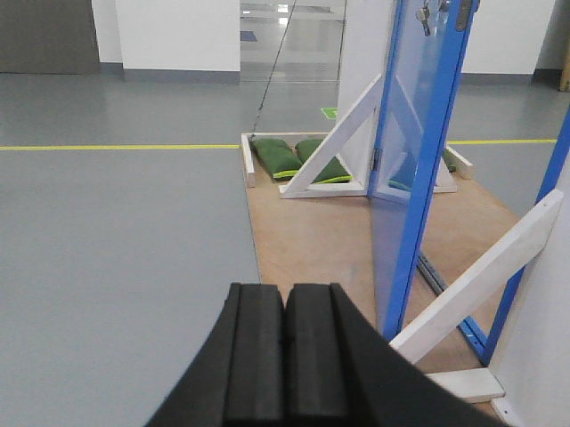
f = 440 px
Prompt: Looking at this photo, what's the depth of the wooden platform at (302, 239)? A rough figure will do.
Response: That's 178cm.

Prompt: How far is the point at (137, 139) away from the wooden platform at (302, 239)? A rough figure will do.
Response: Approximately 143cm.

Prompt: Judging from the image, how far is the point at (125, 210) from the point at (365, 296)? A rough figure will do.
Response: About 111cm, straight-line.

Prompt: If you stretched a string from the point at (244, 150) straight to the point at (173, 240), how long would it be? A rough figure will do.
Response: approx 78cm

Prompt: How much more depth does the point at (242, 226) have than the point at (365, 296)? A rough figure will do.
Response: Looks like 38cm.

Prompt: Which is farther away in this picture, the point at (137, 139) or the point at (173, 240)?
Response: The point at (137, 139) sits farther back.

